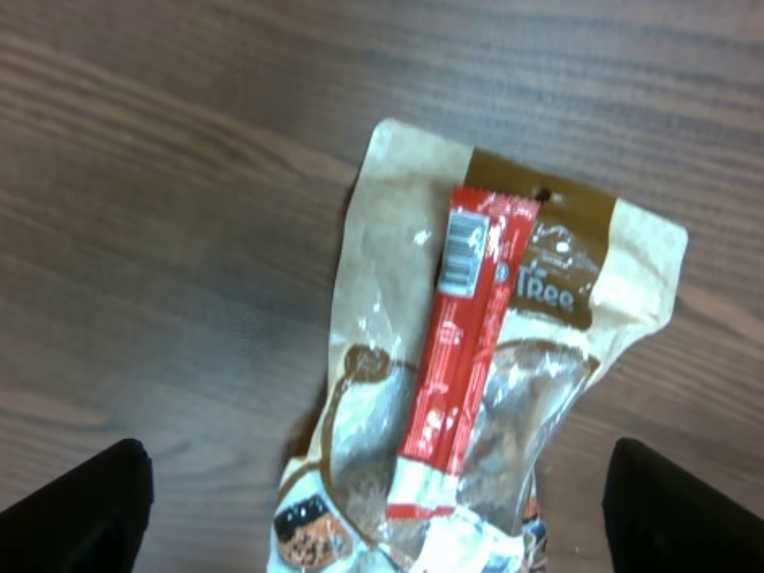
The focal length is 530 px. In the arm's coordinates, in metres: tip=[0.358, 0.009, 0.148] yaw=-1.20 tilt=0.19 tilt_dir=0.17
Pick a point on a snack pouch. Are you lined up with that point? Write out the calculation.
Snack pouch: at (596, 274)
Spot straight below the gripper: (353, 269)
Offset right in the picture: about 0.107 m
Offset up in the picture: about 0.001 m
Picture right, in the arm's axes = (cos(yaw), sin(yaw)) = (cos(-1.20), sin(-1.20)) = (0.362, -0.932)
Picture up, in the arm's axes = (-sin(yaw), cos(yaw)) = (0.932, 0.362)
Move = offset right * picture right + offset up * picture up = 0.107 * (0.362, -0.932) + 0.001 * (0.932, 0.362) = (0.040, -0.099) m
Target = tip + move = (0.358, 0.009) + (0.040, -0.099) = (0.398, -0.090) m
Length of the move = sqrt(0.040^2 + (-0.099)^2) = 0.107 m
Lined up (within 0.02 m)? 0.107 >= 0.02, so no
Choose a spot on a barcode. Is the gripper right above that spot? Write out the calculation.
Barcode: at (470, 224)
Spot straight below the gripper: (353, 269)
Offset right in the picture: about 0.044 m
Offset up in the picture: about 0.026 m
Picture right, in the arm's axes = (cos(yaw), sin(yaw)) = (cos(-1.20), sin(-1.20)) = (0.362, -0.932)
Picture up, in the arm's axes = (-sin(yaw), cos(yaw)) = (0.932, 0.362)
Move = offset right * picture right + offset up * picture up = 0.044 * (0.362, -0.932) + 0.026 * (0.932, 0.362) = (0.040, -0.032) m
Target = tip + move = (0.358, 0.009) + (0.040, -0.032) = (0.398, -0.023) m
Length of the move = sqrt(0.040^2 + (-0.032)^2) = 0.051 m
Lined up (within 0.02 m)? 0.051 >= 0.02, so no
